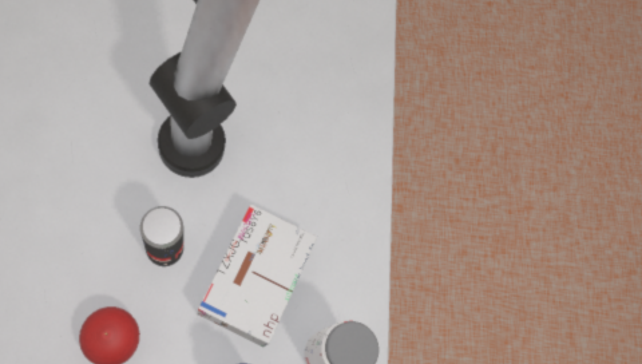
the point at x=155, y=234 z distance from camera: 79.2cm
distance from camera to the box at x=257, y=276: 87.0cm
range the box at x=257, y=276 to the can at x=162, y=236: 14.5cm
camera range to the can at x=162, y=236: 79.3cm
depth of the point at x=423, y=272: 171.3cm
